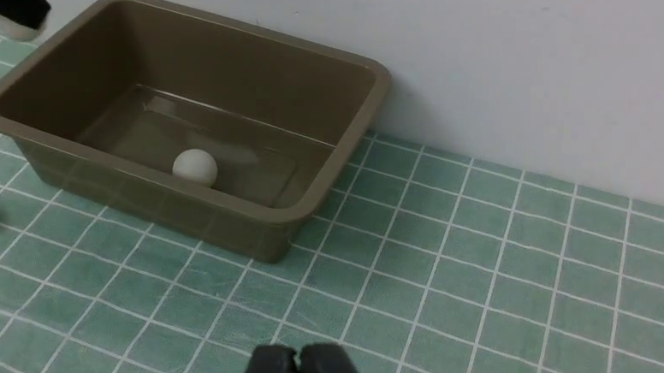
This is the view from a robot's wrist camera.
Need to know the nearer one: the surface at (285, 198) or the surface at (216, 209).
The surface at (216, 209).
Along the camera's depth axis, how much farther is the surface at (572, 188) than the surface at (278, 325), in centimeters?
13.7 cm.
When you look at this photo, can you tell me which of the two, the surface at (576, 207) or the surface at (198, 283), is positioned farther away from the camera that took it?
The surface at (576, 207).
